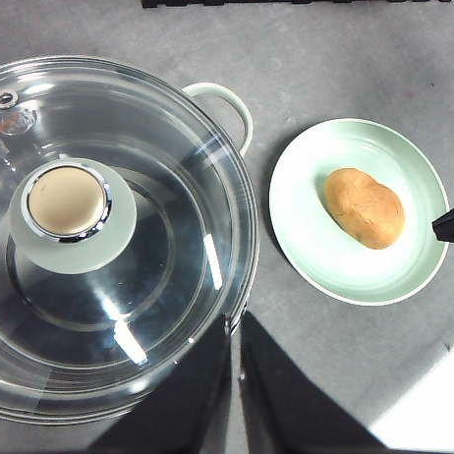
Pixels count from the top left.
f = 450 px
the potato actual length (cm)	9.2
the potato grasp width (cm)	5.9
farther of the potato and the lid at (85,223)	potato
